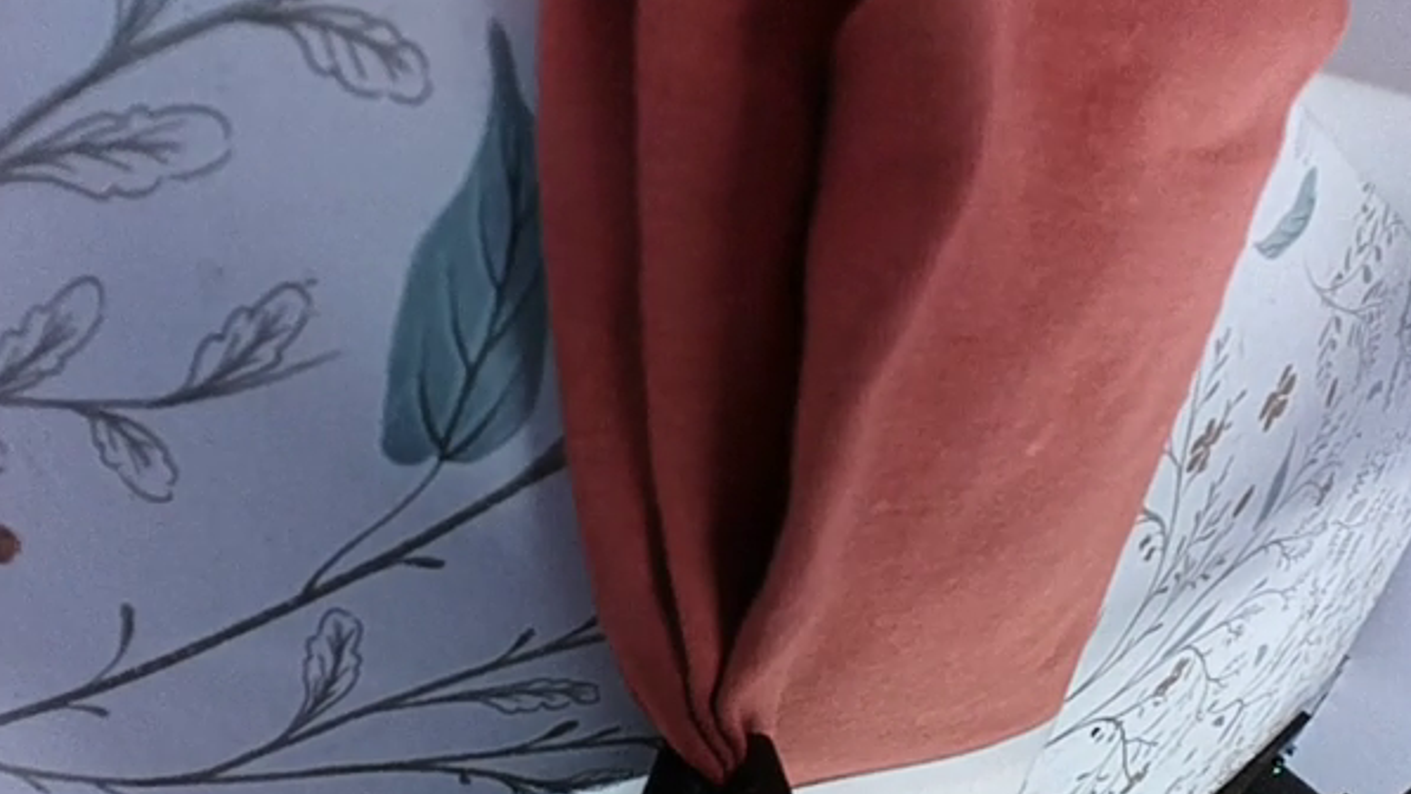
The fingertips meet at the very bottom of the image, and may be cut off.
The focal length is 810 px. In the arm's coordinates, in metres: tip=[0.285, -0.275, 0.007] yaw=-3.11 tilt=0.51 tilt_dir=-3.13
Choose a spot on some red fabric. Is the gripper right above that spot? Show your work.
Red fabric: at (904, 159)
Spot straight below the gripper: (699, 739)
Offset right in the image ≈ 0.013 m
Offset up in the image ≈ 0.075 m
Image right, in the arm's axes = (cos(yaw), sin(yaw)) = (cos(-3.11), sin(-3.11)) = (-1.000, -0.032)
Image up, in the arm's axes = (-sin(yaw), cos(yaw)) = (0.032, -1.000)
Move = offset right × image right + offset up × image up = 0.013 × (-1.000, -0.032) + 0.075 × (0.032, -1.000) = (-0.011, -0.075) m
New position = tip + move = (0.285, -0.275) + (-0.011, -0.075) = (0.274, -0.350) m
Length of the move = √((-0.011)² + (-0.075)²) = 0.076 m
Lined up (within 0.02 m)? 0.076 ≥ 0.02, so no
